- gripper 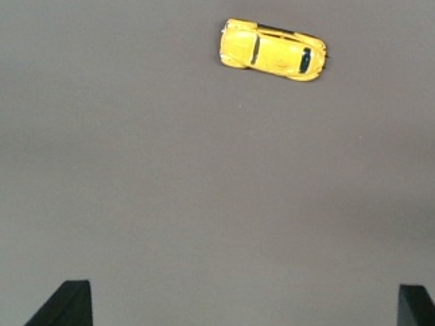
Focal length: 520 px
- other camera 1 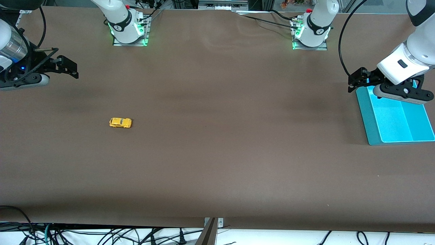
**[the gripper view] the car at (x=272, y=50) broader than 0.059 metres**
No

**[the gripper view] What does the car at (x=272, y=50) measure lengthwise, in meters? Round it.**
It comes to about 0.11 metres.

